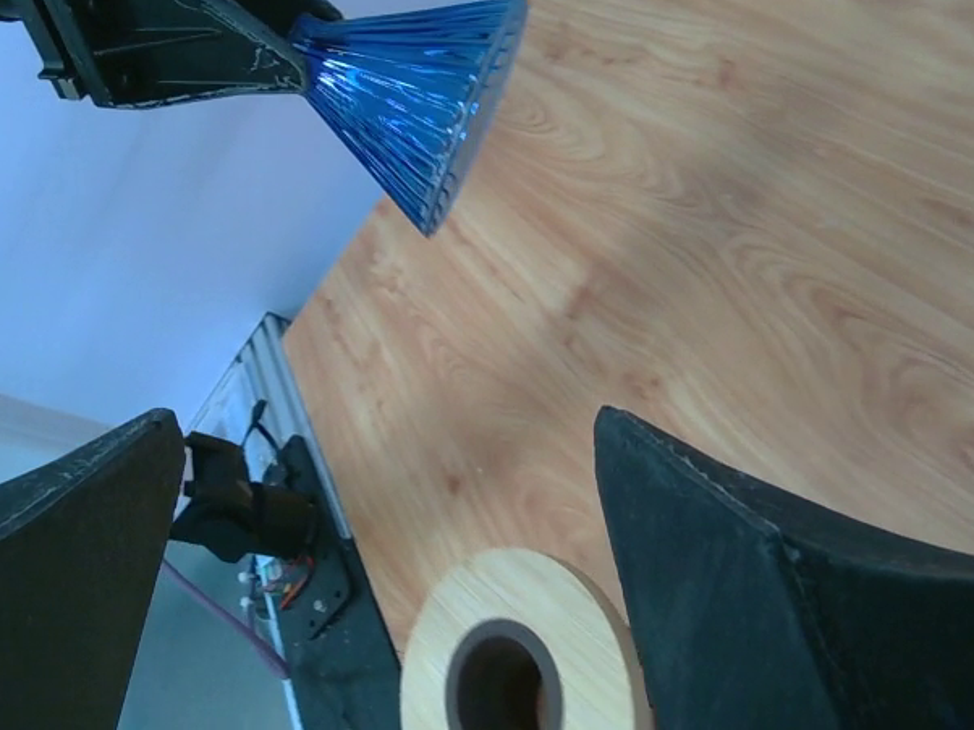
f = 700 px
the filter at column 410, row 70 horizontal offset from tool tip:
right 1.2 cm
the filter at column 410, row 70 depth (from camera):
23.5 cm
